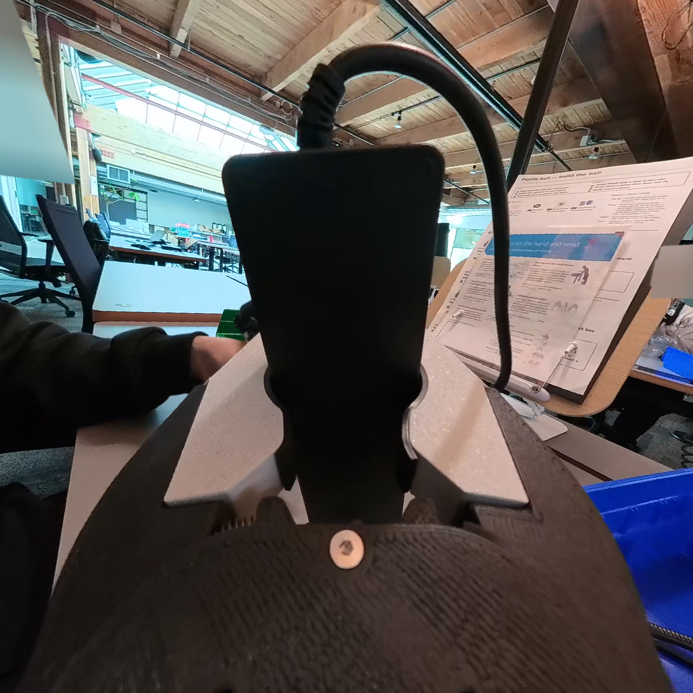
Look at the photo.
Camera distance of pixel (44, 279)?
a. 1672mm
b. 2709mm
b
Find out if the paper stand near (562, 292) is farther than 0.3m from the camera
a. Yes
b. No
a
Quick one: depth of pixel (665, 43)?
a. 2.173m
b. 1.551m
a
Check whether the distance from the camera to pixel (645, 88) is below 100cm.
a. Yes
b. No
b
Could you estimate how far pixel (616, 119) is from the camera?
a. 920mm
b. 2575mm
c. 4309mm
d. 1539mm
b
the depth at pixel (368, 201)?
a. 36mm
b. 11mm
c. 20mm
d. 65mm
d
